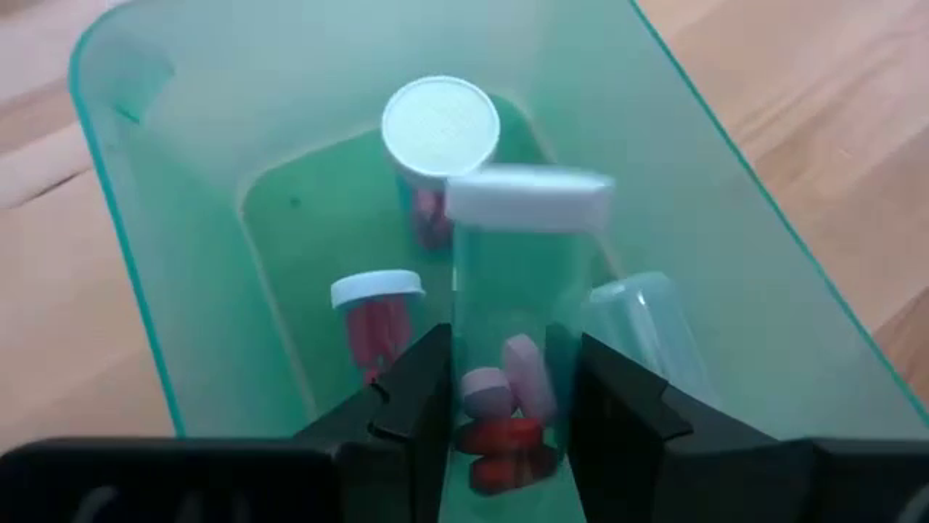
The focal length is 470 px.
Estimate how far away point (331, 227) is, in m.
0.17
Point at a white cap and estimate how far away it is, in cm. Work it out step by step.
Location: (440, 121)
Opposite edges: (392, 157), (488, 97)
Size in the image = sqrt((488 - 392)^2 + (157 - 97)^2) = 113 px
Real size ≈ 2.8 cm
Distance = focal length * real size / size in the image = 470 * 2.8 / 113 = 11.6 cm
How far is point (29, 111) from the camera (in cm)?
17.7
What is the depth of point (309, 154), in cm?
17.8
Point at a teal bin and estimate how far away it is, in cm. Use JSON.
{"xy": [298, 196], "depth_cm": 17.3}
